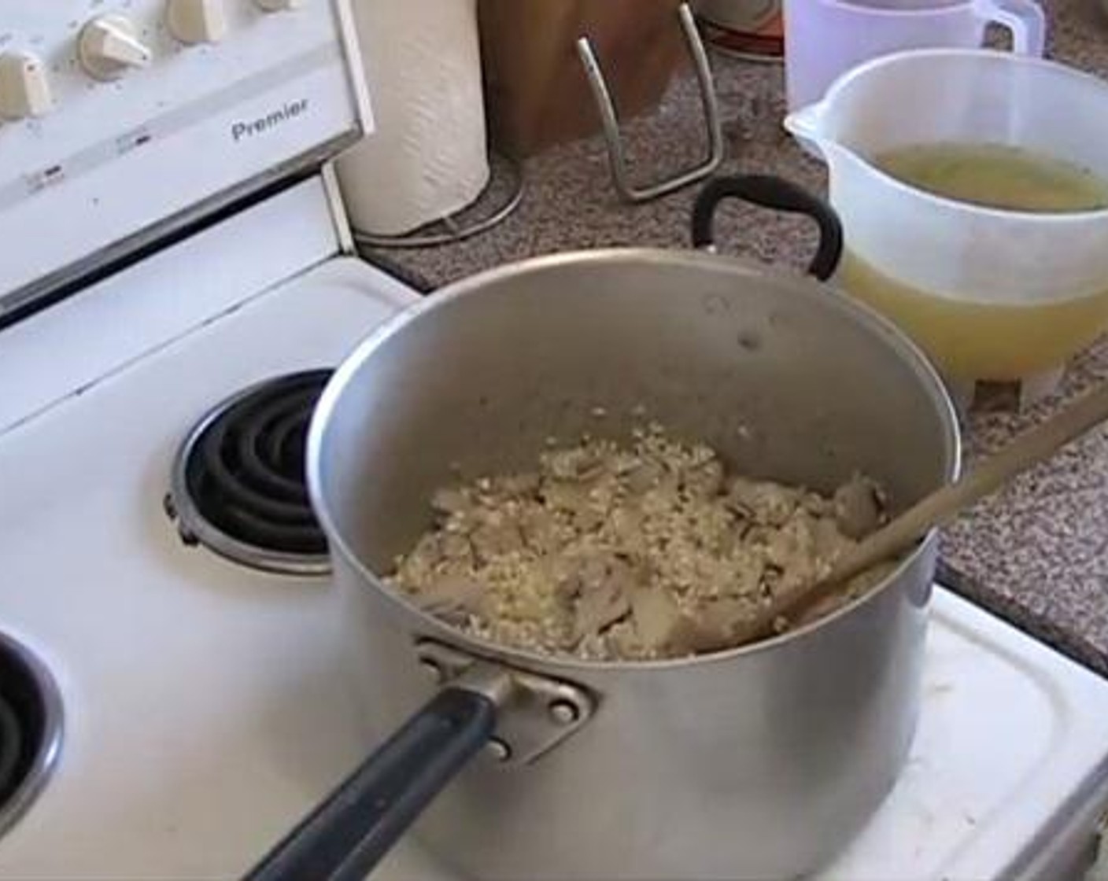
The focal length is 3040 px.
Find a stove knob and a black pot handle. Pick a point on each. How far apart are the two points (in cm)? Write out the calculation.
Stove knob: pixel (111, 48), depth ≈ 166.6 cm
Black pot handle: pixel (771, 200), depth ≈ 173.5 cm
Gap in the image plane ≈ 37.5 cm
Depth gap = 173.5 - 166.6 = 6.9 cm
Total distance = √(gap in the image plane² + depth gap²) = √(37.5² + 6.9²) = 38.1 cm
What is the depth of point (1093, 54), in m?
2.15
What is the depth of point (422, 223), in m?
1.96
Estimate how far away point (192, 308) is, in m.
1.87
